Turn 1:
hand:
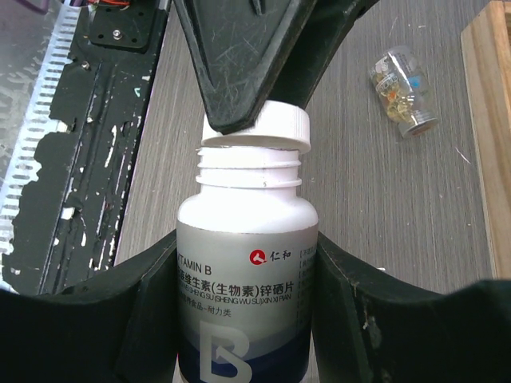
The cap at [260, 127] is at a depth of 0.10 m.
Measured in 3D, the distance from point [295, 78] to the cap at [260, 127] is 0.05 m.
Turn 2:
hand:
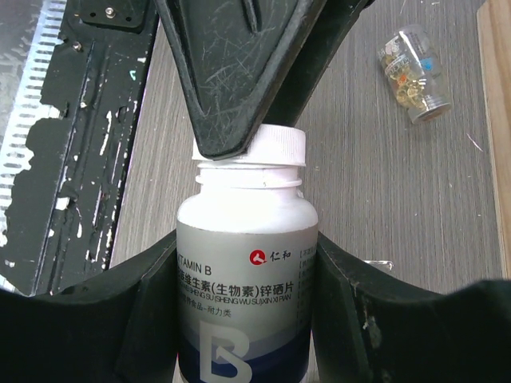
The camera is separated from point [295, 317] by 0.10 m.
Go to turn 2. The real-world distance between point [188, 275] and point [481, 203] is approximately 0.35 m.
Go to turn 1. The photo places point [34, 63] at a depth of 0.36 m.
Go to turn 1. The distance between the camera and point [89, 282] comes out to 0.08 m.
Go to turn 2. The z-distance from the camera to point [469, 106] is 0.36 m.
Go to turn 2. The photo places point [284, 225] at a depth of 0.09 m.
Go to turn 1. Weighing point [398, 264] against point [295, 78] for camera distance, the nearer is point [295, 78].
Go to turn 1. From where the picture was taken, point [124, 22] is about 0.38 m away.
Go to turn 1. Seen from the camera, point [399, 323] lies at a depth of 0.05 m.
